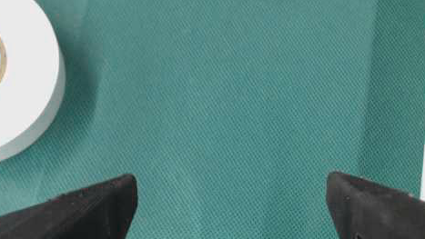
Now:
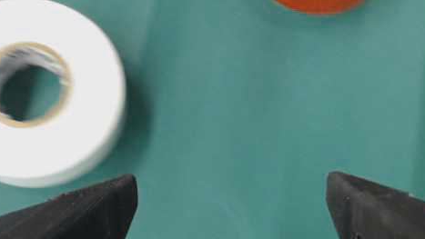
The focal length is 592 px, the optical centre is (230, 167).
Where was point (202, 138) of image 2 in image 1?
[148, 109]
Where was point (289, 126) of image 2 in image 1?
[237, 94]
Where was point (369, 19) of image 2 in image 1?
out of view
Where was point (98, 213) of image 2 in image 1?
on the gripper
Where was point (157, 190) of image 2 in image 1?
[103, 164]
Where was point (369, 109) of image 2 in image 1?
[318, 73]
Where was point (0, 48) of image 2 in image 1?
out of view
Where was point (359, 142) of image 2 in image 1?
[308, 107]
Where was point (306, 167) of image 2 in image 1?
[255, 135]
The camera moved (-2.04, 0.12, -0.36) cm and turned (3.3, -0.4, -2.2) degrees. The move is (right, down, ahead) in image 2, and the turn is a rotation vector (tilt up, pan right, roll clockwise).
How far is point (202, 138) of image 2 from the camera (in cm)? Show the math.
In image 1: (148, 109)
Lens distortion: small
Corrected for the turn = (148, 109) rotated by (-3.3, 0.4, 2.2) degrees = (154, 140)
Disparity in x = 154 − 202 = -48 px
Pixels from centre = 154 − 230 = -76 px
Depth = (focal length × move right − pixels from centre × move ahead) / disparity = (592 × (-2.04) − (-76) × (-0.36)) / (-48) = (-1207.68 − 27.36) / (-48) = -1235.04 / (-48) = 25.7 cm
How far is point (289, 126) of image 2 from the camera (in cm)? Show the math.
In image 1: (237, 94)
Lens distortion: small
Corrected for the turn = (237, 94) rotated by (-3.3, 0.4, 2.2) degrees = (243, 129)
Disparity in x = 243 − 289 = -46 px
Pixels from centre = 243 − 230 = 13 px
Depth = (focal length × move right − pixels from centre × move ahead) / disparity = (592 × (-2.04) − 13 × (-0.36)) / (-46) = (-1207.68 − (-4.68)) / (-46) = -1203 / (-46) = 26.2 cm
